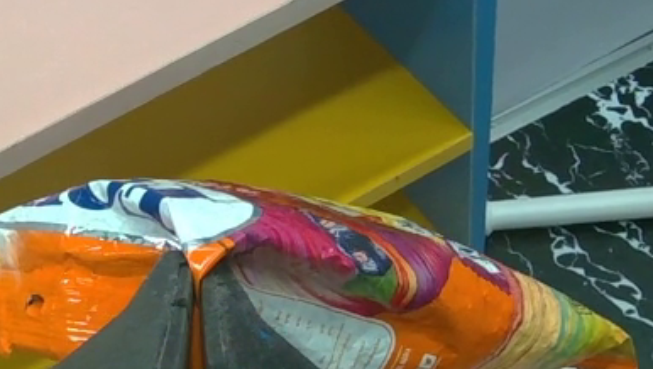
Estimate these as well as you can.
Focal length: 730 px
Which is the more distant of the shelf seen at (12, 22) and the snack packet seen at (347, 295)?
shelf

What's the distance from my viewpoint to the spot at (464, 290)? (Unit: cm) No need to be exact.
17

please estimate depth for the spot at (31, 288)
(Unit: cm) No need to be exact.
15

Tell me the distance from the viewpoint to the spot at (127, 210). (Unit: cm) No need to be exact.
15

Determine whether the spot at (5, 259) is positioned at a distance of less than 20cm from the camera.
Yes.

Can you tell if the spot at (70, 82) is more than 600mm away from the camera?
No.

